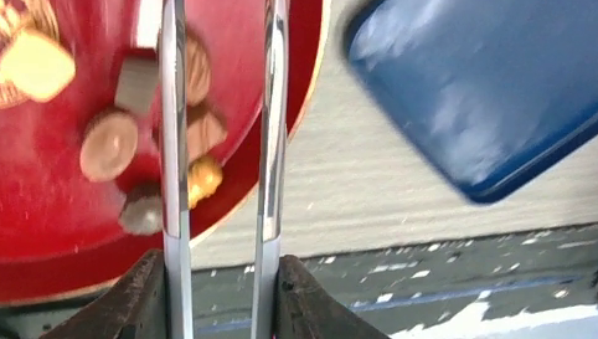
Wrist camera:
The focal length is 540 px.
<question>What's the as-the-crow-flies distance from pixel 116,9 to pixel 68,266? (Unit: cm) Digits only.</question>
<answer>15.5</answer>
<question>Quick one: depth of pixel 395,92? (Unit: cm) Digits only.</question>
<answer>30.9</answer>
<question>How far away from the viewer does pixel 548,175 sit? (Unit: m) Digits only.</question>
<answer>0.405</answer>
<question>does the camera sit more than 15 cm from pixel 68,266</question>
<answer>yes</answer>
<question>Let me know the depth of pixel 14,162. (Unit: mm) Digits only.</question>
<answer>258</answer>
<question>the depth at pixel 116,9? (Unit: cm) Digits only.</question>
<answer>23.0</answer>
